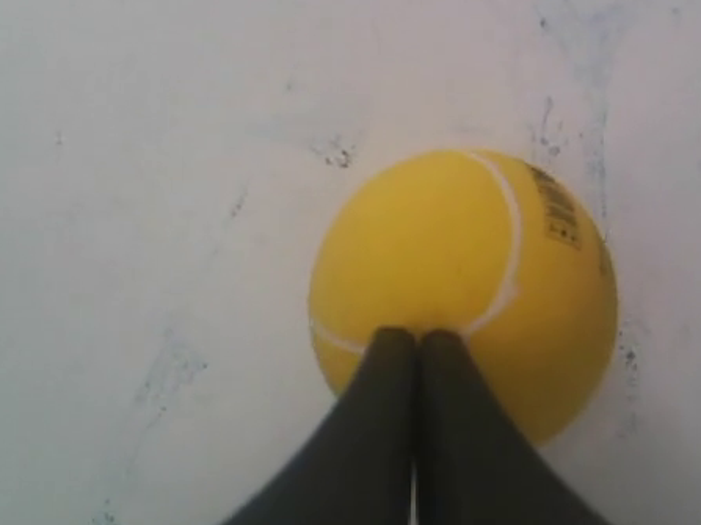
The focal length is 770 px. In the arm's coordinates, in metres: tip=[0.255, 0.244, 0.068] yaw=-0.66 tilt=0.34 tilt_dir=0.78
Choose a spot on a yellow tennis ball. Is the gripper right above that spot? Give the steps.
Yellow tennis ball: pixel (460, 265)
Going straight down, the gripper lands at: (399, 320)
Offset right in the picture ≈ 0.009 m
Offset up in the picture ≈ 0.018 m
Picture right, in the arm's axes = (cos(yaw), sin(yaw)) = (cos(-0.66), sin(-0.66)) = (0.790, -0.613)
Picture up, in the arm's axes = (-sin(yaw), cos(yaw)) = (0.613, 0.790)
Move = offset right × picture right + offset up × picture up = 0.009 × (0.790, -0.613) + 0.018 × (0.613, 0.790) = (0.018, 0.009) m
Goal = tip + move = (0.255, 0.244) + (0.018, 0.009) = (0.273, 0.253) m
Distance to move = √(0.018² + 0.009²) = 0.02012 m
Lined up (within 0.02 m)? 0.02012 ≥ 0.02, so no
